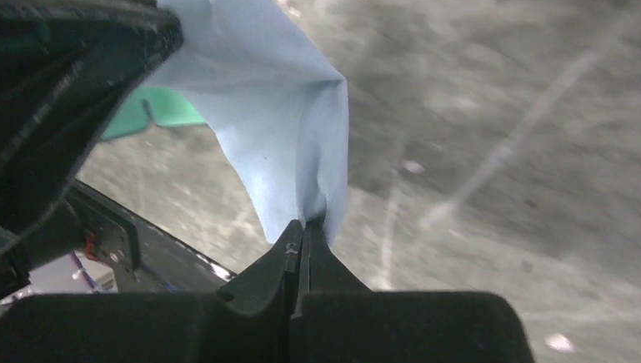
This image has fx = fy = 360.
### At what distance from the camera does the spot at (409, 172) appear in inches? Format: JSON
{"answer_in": 7.0}

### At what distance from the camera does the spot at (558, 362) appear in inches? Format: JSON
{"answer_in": 6.8}

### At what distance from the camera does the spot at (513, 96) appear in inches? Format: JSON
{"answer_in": 5.7}

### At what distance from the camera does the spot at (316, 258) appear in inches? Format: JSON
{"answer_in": 3.9}

